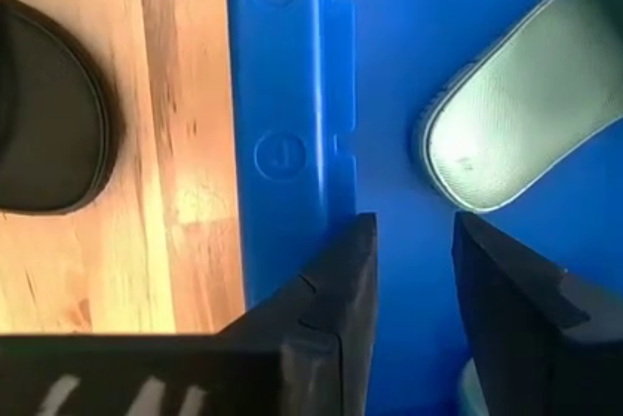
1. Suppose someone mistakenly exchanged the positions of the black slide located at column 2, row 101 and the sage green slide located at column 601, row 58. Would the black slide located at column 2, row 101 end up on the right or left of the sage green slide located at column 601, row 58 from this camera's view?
Right.
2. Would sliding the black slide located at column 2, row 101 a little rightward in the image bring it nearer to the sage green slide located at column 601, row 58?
Yes.
